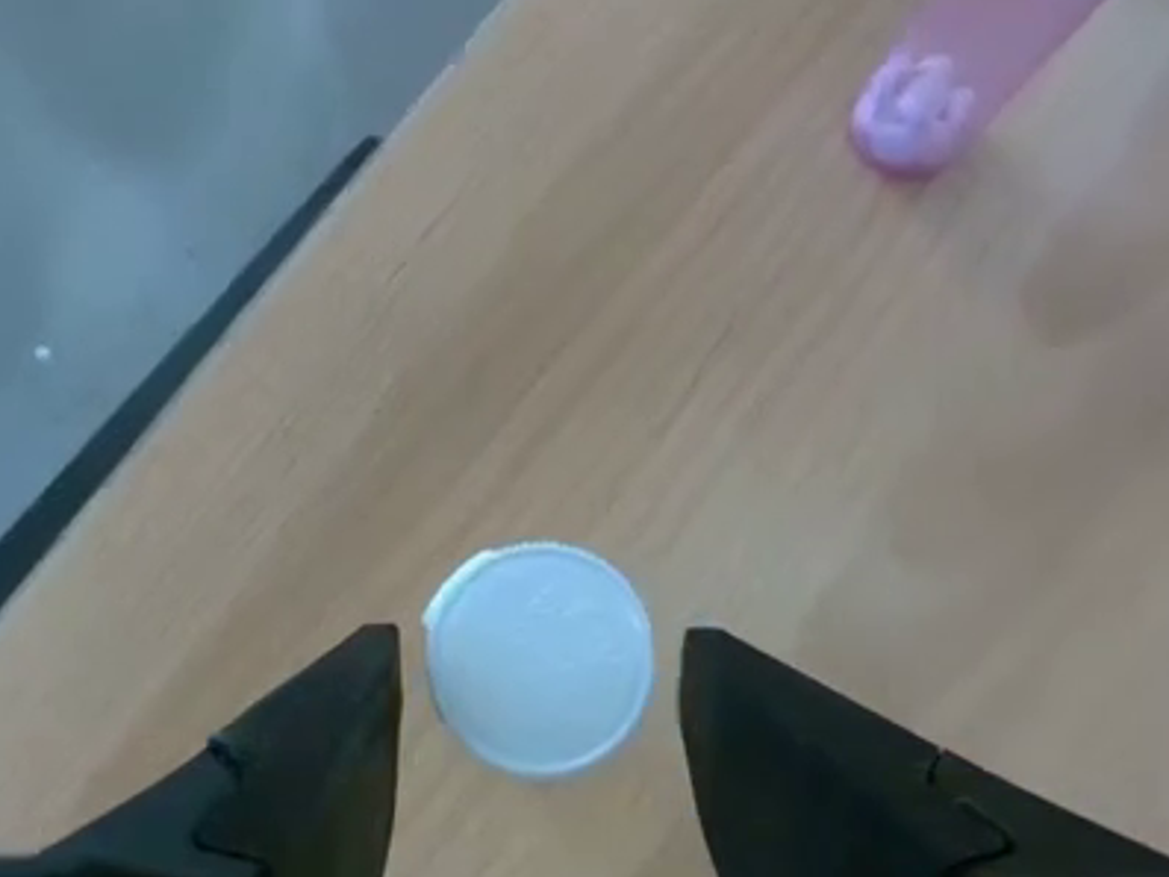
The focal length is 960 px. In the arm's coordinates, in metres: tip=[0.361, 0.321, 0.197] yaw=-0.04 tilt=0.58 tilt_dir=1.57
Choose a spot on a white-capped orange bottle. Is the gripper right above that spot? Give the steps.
White-capped orange bottle: pixel (537, 654)
Going straight down, the gripper lands at: (560, 675)
Error right in the image ≈ -0.003 m
Error up in the image ≈ 0.002 m
Image right, in the arm's axes = (cos(yaw), sin(yaw)) = (cos(-0.04), sin(-0.04)) = (0.999, -0.040)
Image up, in the arm's axes = (-sin(yaw), cos(yaw)) = (0.040, 0.999)
Move = error right × image right + error up × image up = -0.003 × (0.999, -0.040) + 0.002 × (0.040, 0.999) = (-0.003, 0.002) m
Goal = tip + move = (0.361, 0.321) + (-0.003, 0.002) = (0.358, 0.323) m
Length of the move = √((-0.003)² + 0.002²) = 0.004 m
Lined up (within 0.02 m)? 0.004 < 0.02, so yes
